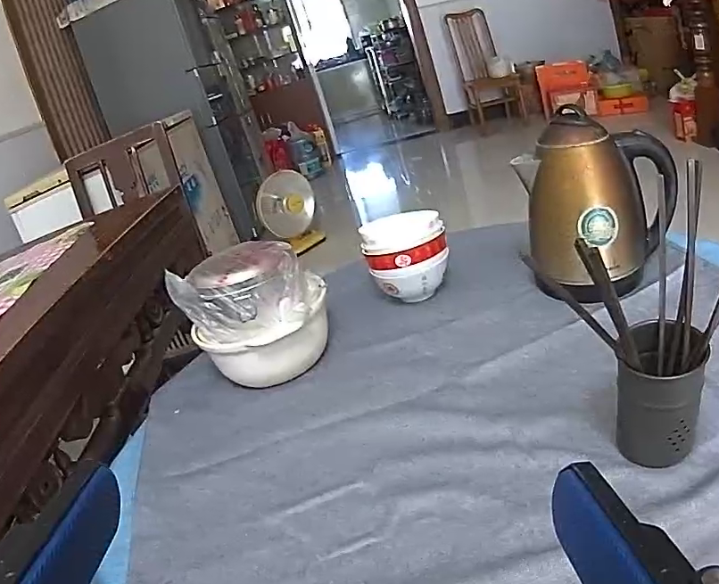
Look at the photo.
(1) what's the real distance the spot at (x=599, y=431) to the spot at (x=465, y=572)
Solution: The distance is about 18.6 cm.
(2) camera to the spot at (x=144, y=505) distance pls
Solution: About 52.2 cm.
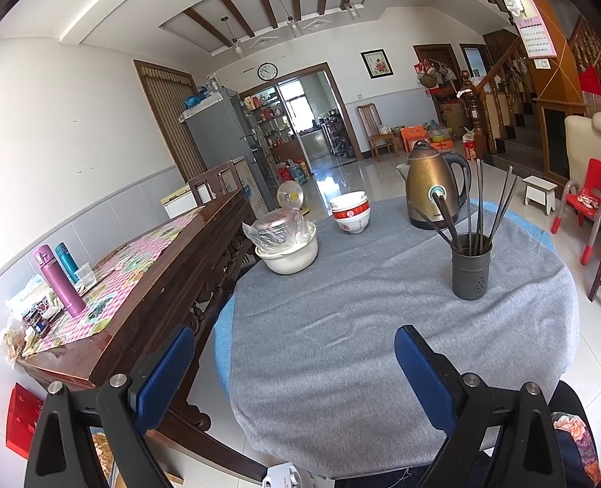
(3) what's the real distance the spot at (x=134, y=99) to the spot at (x=227, y=465)
Solution: The distance is about 286.3 cm.
(4) camera to the spot at (x=227, y=465) distance pls
Solution: About 42.3 cm.
